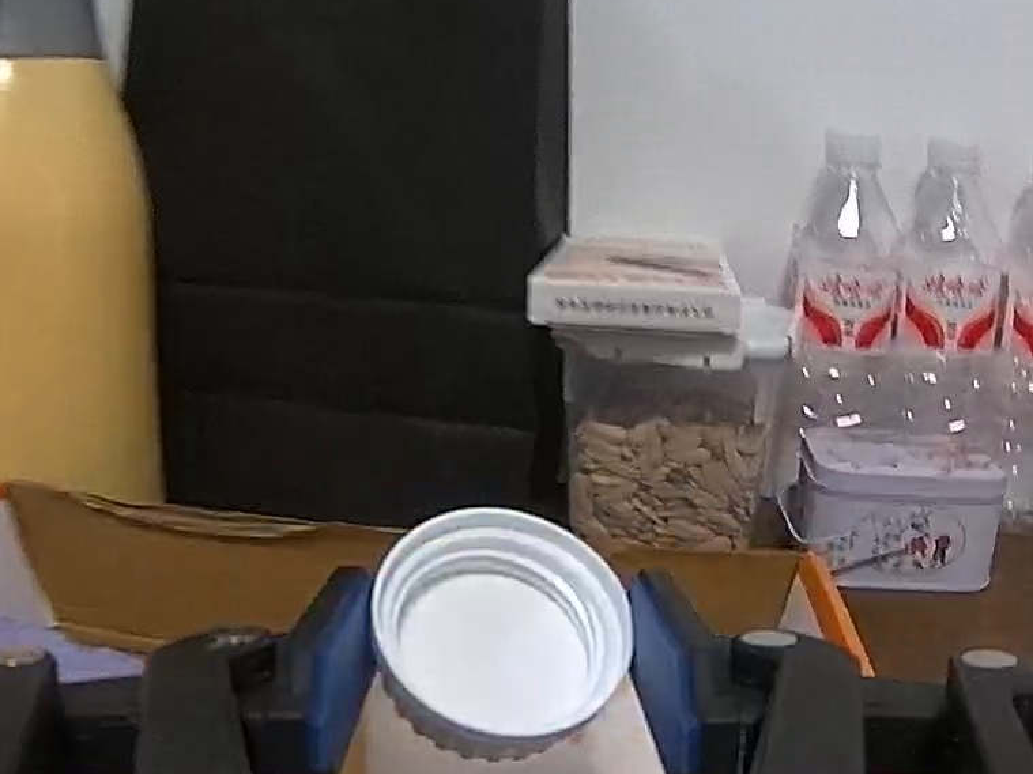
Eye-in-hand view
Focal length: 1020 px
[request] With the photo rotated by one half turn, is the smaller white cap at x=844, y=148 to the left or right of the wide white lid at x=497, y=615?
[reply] left
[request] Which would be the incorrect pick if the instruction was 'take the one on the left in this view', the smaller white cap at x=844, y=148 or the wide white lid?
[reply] the smaller white cap
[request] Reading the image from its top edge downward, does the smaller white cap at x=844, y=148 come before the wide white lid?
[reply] yes
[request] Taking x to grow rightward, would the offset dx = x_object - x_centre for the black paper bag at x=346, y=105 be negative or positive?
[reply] negative
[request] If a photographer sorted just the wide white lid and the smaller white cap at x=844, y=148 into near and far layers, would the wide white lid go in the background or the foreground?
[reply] the foreground
